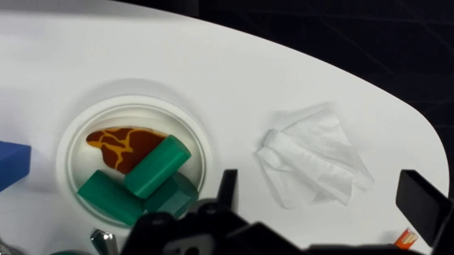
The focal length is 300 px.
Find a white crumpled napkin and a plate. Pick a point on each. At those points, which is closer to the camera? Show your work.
White crumpled napkin: at (311, 157), depth ≈ 31.8 cm
Plate: at (65, 161), depth ≈ 28.1 cm
Depths: 28.1 < 31.8
Answer: plate
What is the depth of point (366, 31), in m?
1.098
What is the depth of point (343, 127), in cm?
35.4
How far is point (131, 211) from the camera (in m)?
0.292
